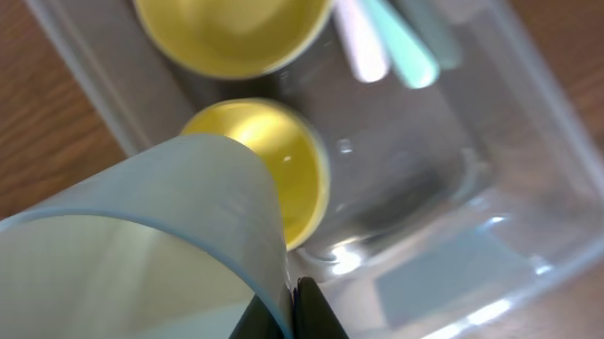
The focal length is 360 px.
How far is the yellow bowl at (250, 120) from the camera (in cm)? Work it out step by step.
Real span ≈ 6.9 cm
Edges: (220, 102), (322, 214)
Apparent span = sqrt((322 - 220)^2 + (214 - 102)^2) = 151 px
Depth = focal length * real span / apparent span = 360 * 6.9 / 151 = 16.5 cm
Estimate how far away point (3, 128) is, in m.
0.31
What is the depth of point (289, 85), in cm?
27.0
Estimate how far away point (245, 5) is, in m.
0.25
